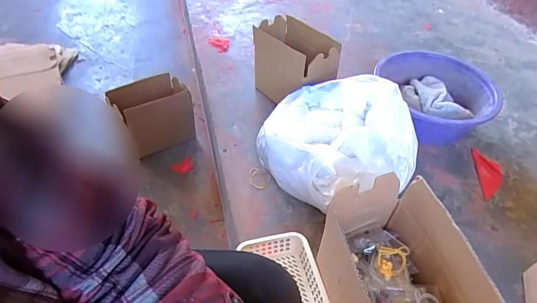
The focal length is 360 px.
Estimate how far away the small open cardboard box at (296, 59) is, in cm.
91.1
